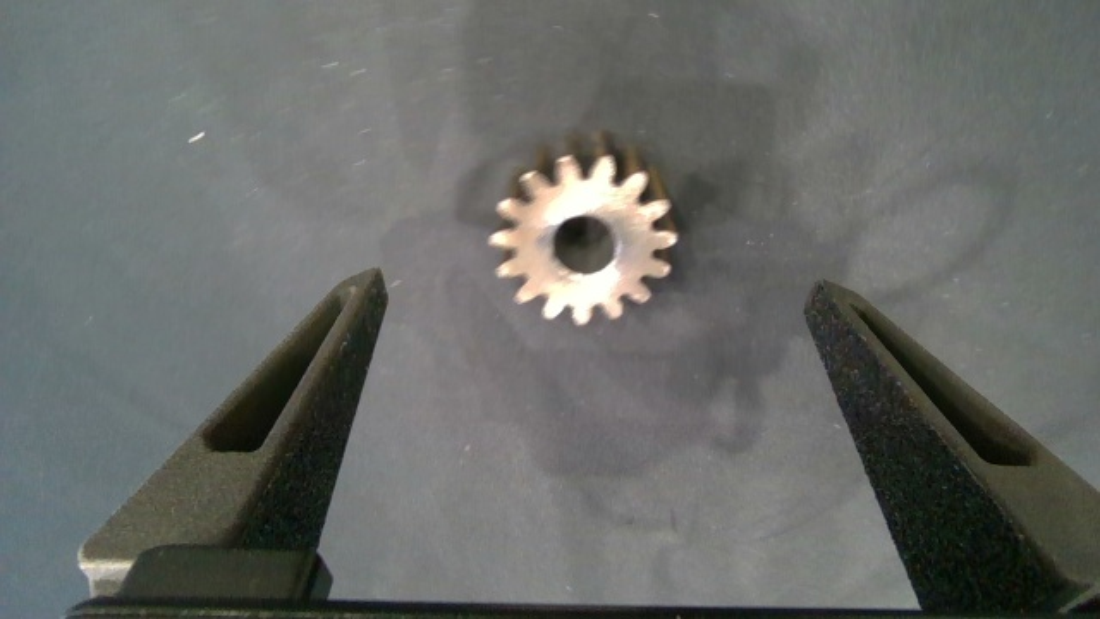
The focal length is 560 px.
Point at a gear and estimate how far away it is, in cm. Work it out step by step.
Pixel: (593, 200)
Endpoints: (565, 156), (596, 304)
Apparent span = √((596 − 565)² + (304 − 156)²) = 151 px
Real span ≈ 3.6 cm
Depth = focal length × real span / apparent span = 560 × 3.6 / 151 = 13.4 cm
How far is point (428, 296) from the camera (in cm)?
16.5
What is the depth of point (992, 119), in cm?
13.5
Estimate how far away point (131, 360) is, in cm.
18.1
